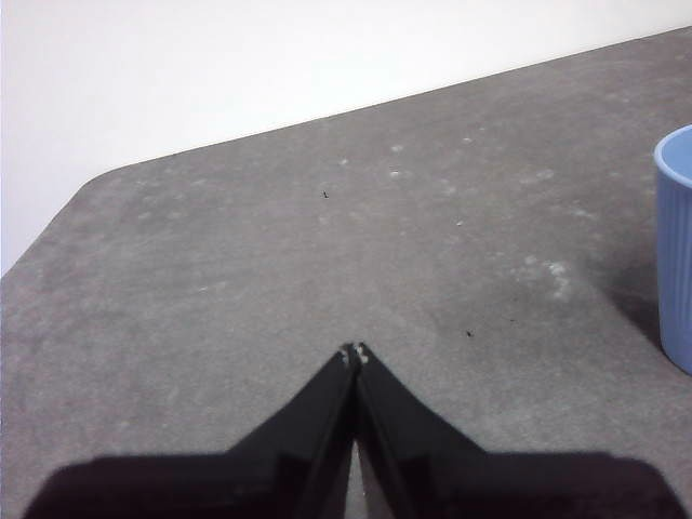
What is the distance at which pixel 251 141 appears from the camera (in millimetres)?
725

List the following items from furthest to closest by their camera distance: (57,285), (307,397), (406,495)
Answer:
(57,285) → (307,397) → (406,495)

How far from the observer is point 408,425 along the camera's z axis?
8.7cm

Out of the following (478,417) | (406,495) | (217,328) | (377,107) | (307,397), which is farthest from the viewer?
(377,107)

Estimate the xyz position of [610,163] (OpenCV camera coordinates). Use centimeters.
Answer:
(22.9, -8.6, 44.2)

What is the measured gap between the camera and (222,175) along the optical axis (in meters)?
0.63

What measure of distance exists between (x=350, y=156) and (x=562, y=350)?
1.245 ft

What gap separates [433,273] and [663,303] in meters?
0.15

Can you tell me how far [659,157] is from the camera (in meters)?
0.21

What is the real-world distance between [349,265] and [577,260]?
0.542 ft

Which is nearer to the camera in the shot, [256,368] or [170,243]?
[256,368]

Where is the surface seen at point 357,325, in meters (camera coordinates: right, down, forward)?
(0.002, 0.044, 0.327)

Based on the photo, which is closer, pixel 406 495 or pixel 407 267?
pixel 406 495

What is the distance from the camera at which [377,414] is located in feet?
0.30

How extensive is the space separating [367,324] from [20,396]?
0.24 meters

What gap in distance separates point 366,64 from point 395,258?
0.44 m

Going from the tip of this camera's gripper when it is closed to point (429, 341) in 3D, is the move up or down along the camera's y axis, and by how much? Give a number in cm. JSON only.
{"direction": "down", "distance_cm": 2.3}

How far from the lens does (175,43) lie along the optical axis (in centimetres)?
66.2

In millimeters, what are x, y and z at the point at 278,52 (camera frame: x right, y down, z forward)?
(-106, -290, 689)

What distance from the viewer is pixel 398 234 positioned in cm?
41.5

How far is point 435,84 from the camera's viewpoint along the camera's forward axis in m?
0.75

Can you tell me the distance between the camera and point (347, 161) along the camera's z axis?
578mm

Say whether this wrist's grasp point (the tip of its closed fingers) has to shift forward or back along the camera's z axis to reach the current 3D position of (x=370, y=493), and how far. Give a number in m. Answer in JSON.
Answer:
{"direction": "back", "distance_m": 0.031}

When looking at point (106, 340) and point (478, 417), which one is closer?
point (478, 417)

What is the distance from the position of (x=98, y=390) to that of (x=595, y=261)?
0.34 m

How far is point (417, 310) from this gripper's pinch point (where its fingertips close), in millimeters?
199

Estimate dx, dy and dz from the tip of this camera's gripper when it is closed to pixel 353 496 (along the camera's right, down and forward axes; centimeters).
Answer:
(0.0, 8.3, 9.7)
